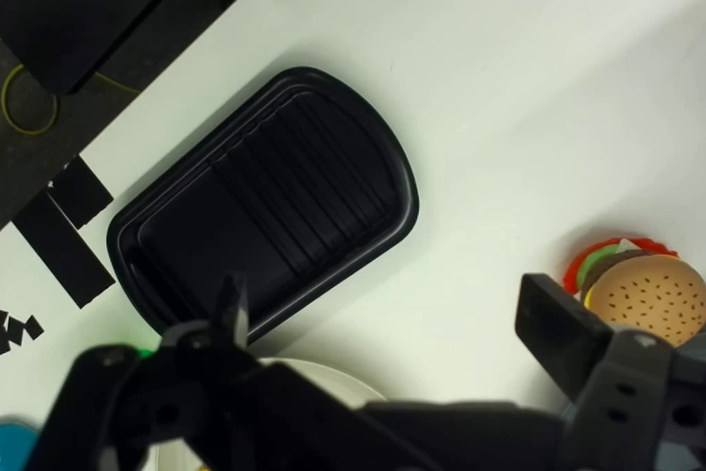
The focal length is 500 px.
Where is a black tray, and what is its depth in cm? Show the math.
Location: (266, 197)
Opposite edges: (142, 317), (384, 121)
Apparent size = sqrt((384 - 142)^2 + (317 - 121)^2) = 311 px
Physical size: about 25.4 cm
Depth = focal length * physical size / apparent size = 500 * 25.4 / 311 = 40.8 cm
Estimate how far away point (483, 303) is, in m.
0.401
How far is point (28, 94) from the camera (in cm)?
132.3
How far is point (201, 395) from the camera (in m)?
0.108
